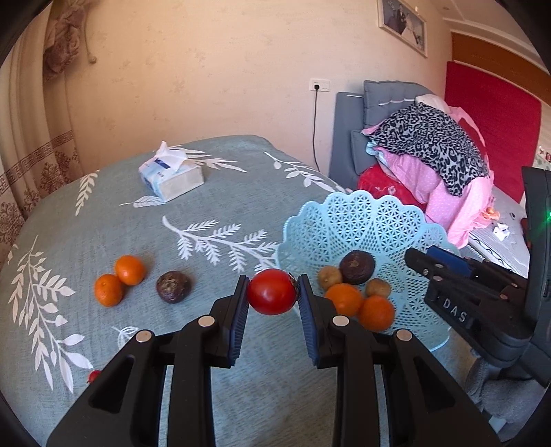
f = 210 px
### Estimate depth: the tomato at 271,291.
The z-distance from the camera to the tomato at 271,291 is 10.6 cm.

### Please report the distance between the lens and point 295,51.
Seen from the camera, point 295,51 lies at a depth of 98.4 cm.

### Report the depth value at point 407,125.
As far as I can tell, point 407,125 is 113.7 cm from the camera.

